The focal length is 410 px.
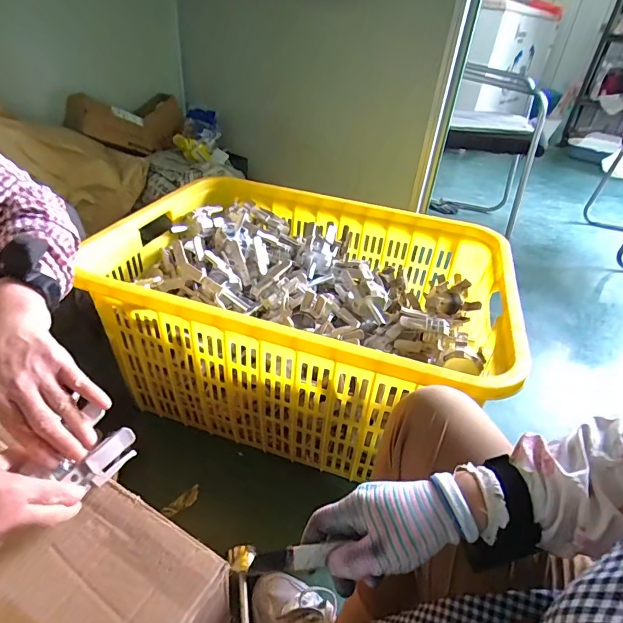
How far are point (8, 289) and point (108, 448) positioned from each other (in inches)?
7.91

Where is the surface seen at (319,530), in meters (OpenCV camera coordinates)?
(0.007, 0.202, 0.379)

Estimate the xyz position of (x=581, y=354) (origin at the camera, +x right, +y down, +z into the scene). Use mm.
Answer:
(832, 132, 1265)

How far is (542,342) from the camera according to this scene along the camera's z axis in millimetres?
1288

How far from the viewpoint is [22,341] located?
416 mm

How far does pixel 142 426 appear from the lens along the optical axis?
890 millimetres

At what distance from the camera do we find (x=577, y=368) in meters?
1.250

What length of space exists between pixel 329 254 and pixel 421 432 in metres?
0.558

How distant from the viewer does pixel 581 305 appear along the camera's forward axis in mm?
1409

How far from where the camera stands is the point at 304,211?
110.5 cm

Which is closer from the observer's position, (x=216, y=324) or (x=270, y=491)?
(x=216, y=324)

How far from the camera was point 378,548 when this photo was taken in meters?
0.342

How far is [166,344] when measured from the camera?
2.480 ft

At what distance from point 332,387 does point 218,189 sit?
0.696m

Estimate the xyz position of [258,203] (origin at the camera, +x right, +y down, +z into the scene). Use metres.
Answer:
(-0.146, -0.298, 1.126)

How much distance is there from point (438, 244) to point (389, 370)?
539mm

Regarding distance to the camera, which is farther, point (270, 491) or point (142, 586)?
point (270, 491)

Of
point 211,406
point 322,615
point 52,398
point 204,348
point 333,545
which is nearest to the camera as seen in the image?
point 333,545

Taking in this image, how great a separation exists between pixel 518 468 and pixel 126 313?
66.0 cm

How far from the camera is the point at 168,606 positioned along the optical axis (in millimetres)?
372

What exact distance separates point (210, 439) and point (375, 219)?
658 millimetres

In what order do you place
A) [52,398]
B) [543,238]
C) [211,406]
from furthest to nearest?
[543,238] → [211,406] → [52,398]
